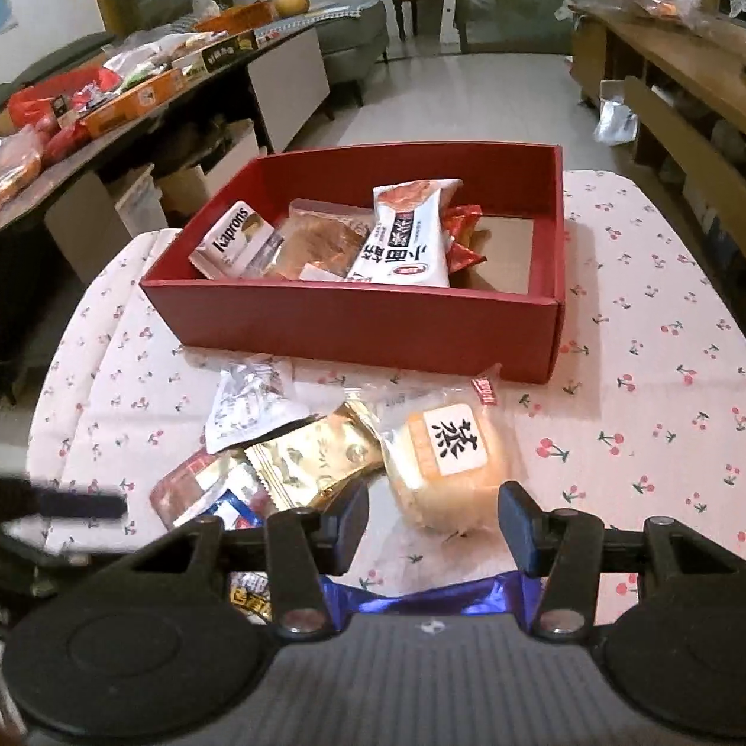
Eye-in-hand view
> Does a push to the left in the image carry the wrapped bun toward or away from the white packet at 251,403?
toward
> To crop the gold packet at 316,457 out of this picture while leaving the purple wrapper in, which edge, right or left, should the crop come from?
left
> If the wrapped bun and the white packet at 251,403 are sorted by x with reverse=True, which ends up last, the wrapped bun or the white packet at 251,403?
the white packet
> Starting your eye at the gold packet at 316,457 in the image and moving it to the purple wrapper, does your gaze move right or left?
right
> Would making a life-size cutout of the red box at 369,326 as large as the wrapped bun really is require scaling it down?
yes
